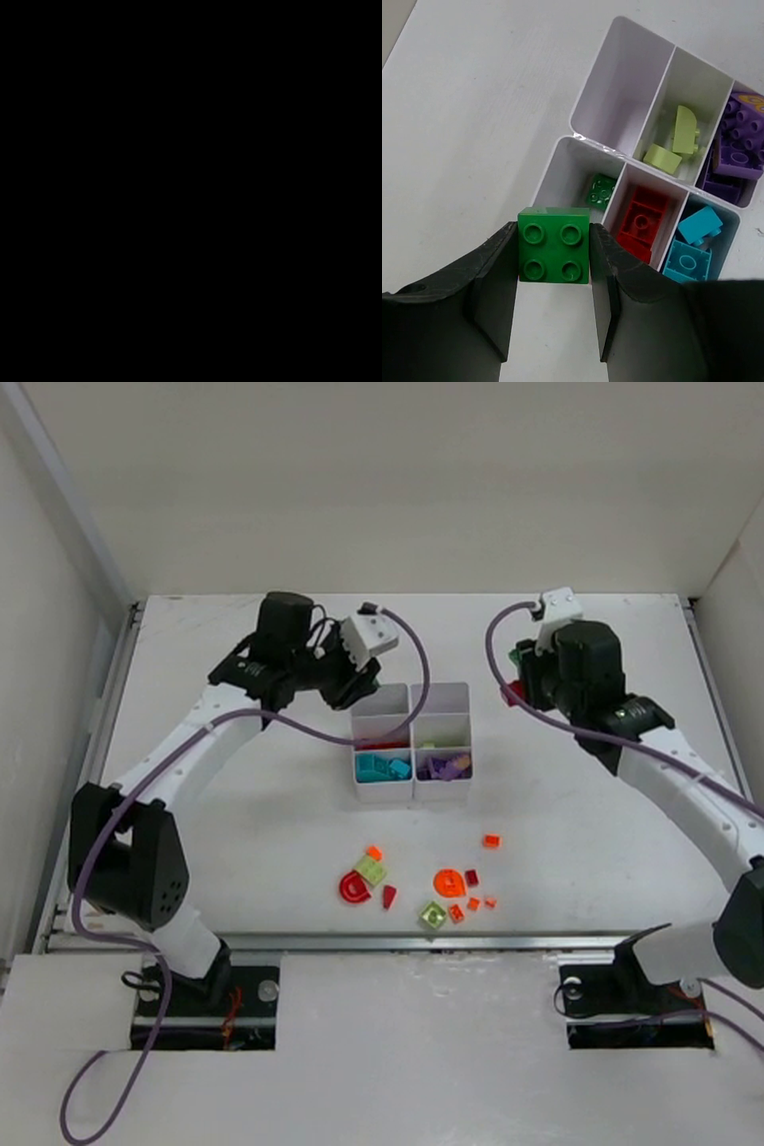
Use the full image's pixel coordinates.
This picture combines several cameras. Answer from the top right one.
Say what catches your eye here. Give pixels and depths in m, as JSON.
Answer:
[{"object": "organiser", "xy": [615, 88], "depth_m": 0.291}, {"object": "square green brick", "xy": [553, 247], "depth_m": 0.136}]

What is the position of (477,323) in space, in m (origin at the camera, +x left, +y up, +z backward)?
(0.023, -0.033, -0.075)

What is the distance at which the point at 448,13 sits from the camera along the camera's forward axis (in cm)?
42.0

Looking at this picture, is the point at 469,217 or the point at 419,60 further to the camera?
the point at 419,60

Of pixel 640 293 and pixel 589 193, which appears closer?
pixel 640 293

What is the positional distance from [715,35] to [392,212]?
1.434 ft

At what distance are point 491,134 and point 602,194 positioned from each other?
0.532ft

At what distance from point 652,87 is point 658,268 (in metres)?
0.172

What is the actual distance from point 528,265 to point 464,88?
1.082 feet

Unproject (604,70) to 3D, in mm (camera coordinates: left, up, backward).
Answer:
(-24, 93, -242)

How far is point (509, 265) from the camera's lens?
0.114m

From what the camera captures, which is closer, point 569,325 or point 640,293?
point 640,293

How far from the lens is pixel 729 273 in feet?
1.008

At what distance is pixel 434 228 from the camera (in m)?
0.376

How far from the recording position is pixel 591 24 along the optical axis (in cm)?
37.7

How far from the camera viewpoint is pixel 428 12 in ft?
1.400

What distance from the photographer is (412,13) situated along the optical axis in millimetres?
432

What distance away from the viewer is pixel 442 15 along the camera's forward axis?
42.1 cm
